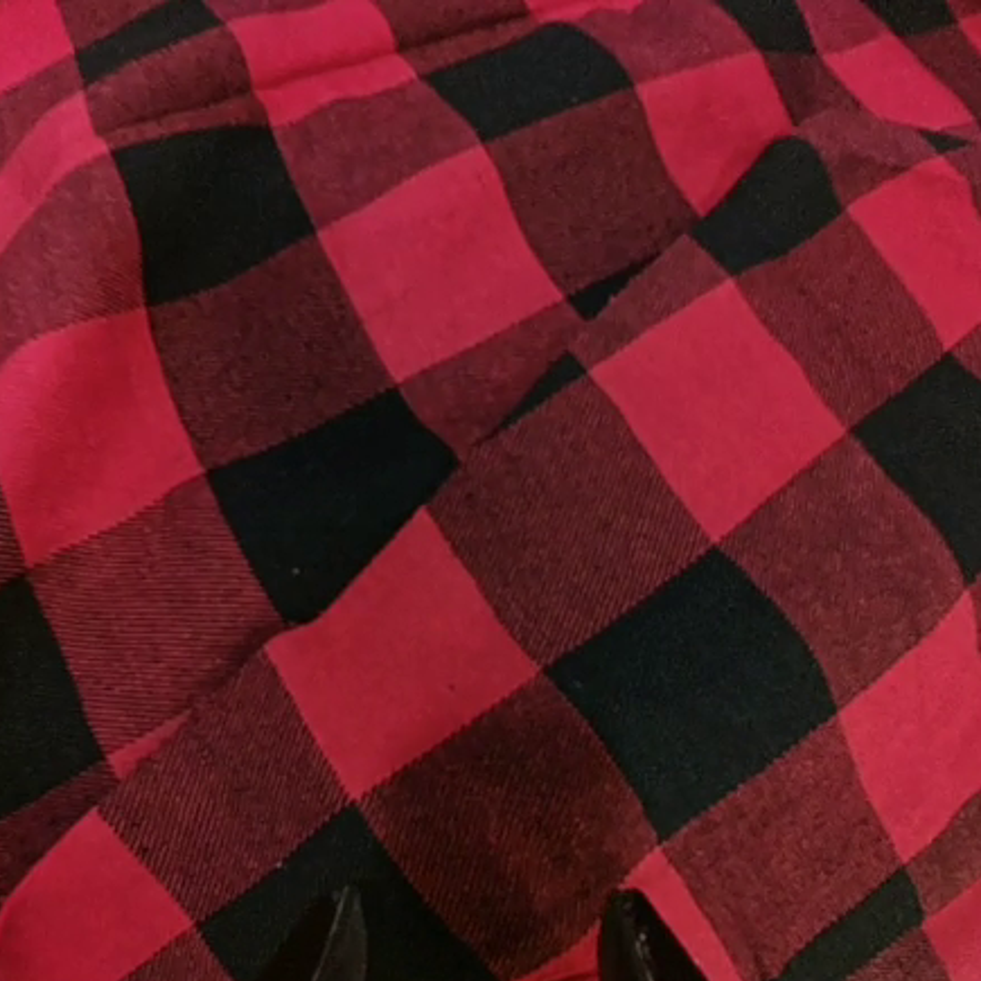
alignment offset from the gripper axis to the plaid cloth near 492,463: right by 2 millimetres, up by 41 millimetres
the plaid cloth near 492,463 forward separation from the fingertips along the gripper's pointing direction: 65 millimetres
